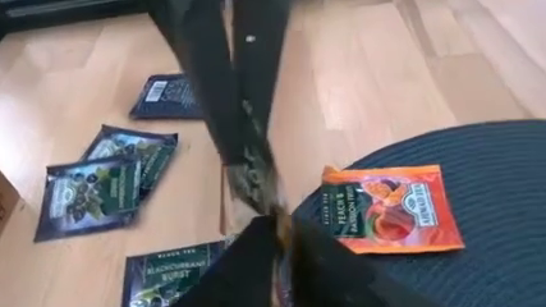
1. At what distance from the camera does point column 440, row 301 appear (centimeters)? Digits only.
21.7
2. From the camera's point of view, which is nearer: point column 453, row 69 or point column 409, row 273?
point column 409, row 273
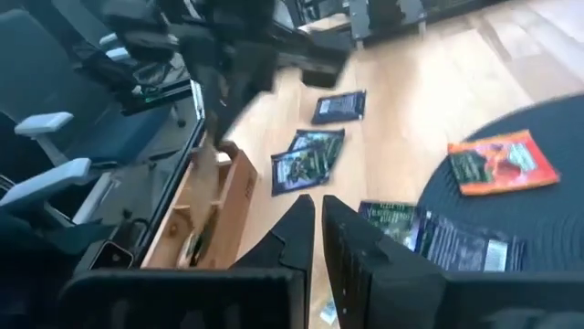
3. At what distance from the camera does point column 56, row 89 appear (centimeters)? Digits only.
161.8
4. From the camera's point of view, which is nearer: point column 31, row 277 or point column 187, row 161?
point column 187, row 161
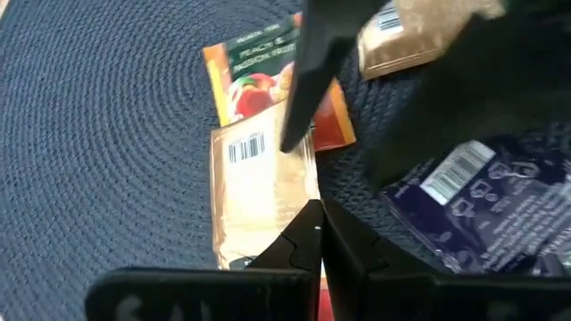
5. At what distance from the camera does point column 464, row 166 appear (centimeters)? Digits only.
12.6
6. From the camera's point of view, which is nearer: point column 449, row 232 or point column 514, row 63?
point column 514, row 63
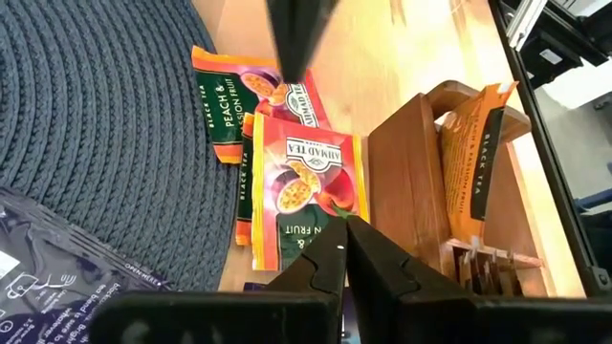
7. At what distance from the camera does point column 369, row 208 appear (centimeters)? Digits only.
18.0
8. From the camera's point of view, which is nearer: point column 378, row 297 or point column 155, row 118?
point column 378, row 297
